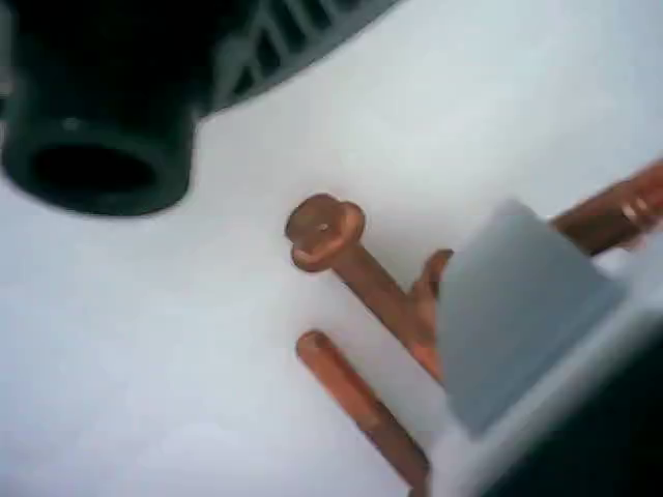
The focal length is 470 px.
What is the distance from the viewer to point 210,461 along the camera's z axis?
0.662 feet

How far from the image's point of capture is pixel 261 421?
7.46 inches

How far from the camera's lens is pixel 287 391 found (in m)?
0.185

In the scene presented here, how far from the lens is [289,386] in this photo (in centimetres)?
18.4

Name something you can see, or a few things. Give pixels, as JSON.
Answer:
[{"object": "short black hollow sleeve", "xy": [98, 155]}, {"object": "bare shank", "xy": [363, 405]}]

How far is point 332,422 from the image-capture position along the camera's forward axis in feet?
0.607

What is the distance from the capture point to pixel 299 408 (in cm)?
18.5

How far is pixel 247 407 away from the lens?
19.0cm
